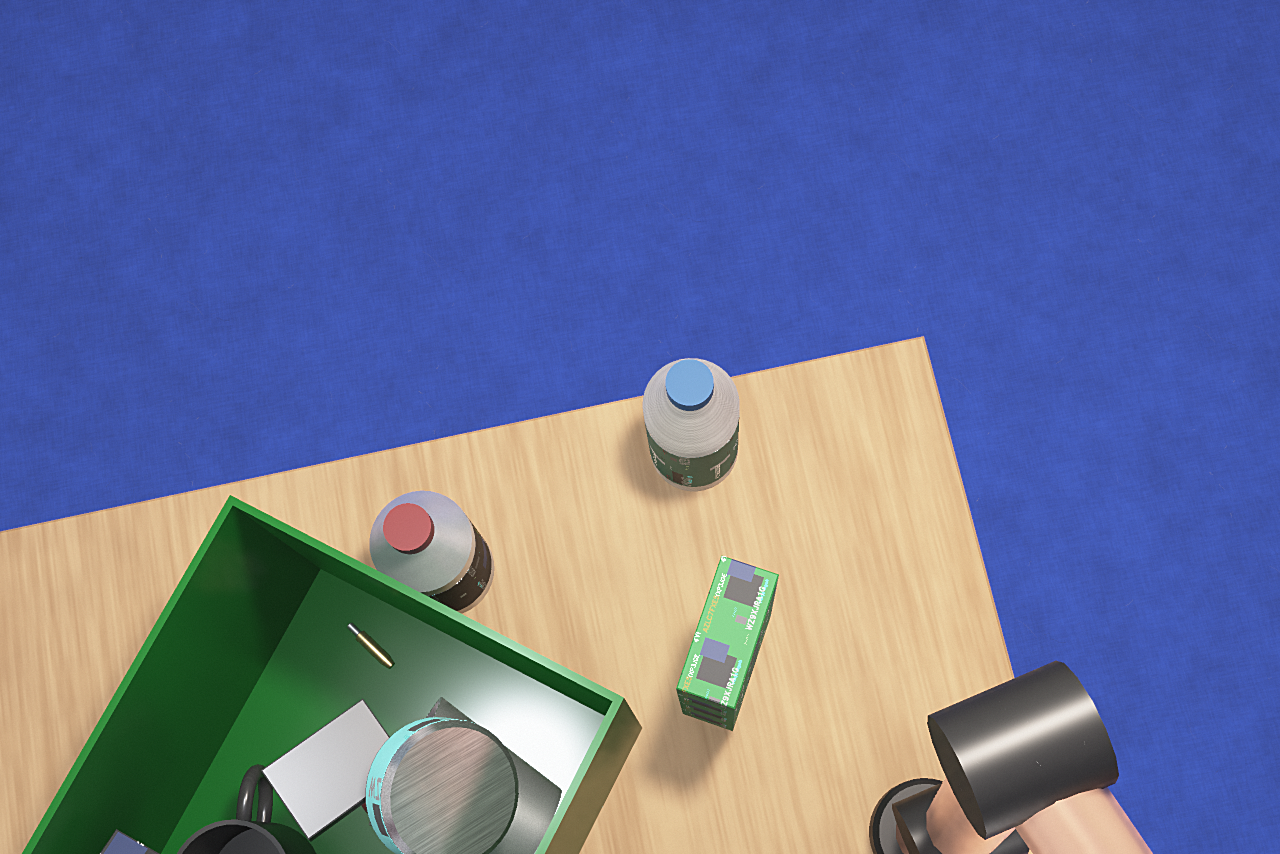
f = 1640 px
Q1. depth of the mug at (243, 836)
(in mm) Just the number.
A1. 1116

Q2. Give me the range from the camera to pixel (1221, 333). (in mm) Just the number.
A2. 2021

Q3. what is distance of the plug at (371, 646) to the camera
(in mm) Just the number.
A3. 1140

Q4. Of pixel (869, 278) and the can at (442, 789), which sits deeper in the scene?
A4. pixel (869, 278)

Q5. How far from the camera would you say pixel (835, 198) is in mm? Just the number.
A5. 2091

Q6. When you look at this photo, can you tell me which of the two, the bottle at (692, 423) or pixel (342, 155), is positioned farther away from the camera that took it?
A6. pixel (342, 155)

